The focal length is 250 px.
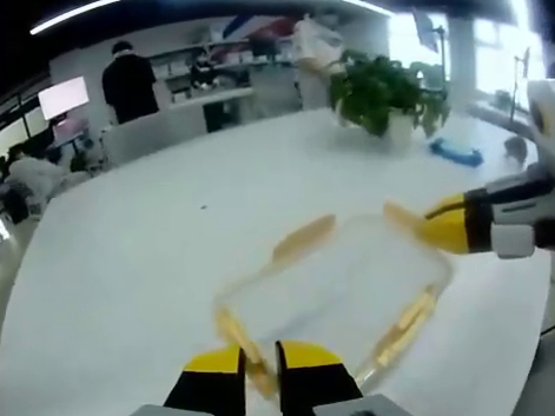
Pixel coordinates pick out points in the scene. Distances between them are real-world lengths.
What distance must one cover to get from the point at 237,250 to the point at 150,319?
0.165m

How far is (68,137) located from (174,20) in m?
3.047

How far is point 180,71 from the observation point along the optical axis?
12.334ft

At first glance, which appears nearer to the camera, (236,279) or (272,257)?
(236,279)

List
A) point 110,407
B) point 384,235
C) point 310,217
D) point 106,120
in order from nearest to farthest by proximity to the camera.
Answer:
point 110,407
point 384,235
point 310,217
point 106,120

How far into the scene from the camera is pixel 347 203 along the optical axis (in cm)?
45.5

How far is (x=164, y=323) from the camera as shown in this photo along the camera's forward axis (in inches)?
10.28

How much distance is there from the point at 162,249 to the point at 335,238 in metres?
0.285

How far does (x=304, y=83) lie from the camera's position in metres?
1.472

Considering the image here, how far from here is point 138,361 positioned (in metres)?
0.213

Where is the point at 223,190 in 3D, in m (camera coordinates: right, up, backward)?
(-0.121, 0.040, -0.551)

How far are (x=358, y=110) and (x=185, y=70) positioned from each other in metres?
4.248

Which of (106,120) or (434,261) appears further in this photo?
(106,120)

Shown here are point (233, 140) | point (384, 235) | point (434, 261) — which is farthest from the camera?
point (233, 140)

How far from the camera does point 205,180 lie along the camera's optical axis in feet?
1.990

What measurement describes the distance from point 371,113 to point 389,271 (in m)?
0.501

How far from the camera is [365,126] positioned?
0.689m

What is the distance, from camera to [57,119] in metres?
1.720

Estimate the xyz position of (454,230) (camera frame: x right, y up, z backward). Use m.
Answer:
(0.129, -0.013, -0.148)

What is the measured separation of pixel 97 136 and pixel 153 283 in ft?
13.379

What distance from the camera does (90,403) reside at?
153 millimetres

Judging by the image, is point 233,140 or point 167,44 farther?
point 167,44

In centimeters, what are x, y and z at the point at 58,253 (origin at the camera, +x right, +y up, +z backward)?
(-50.2, -9.5, -40.4)
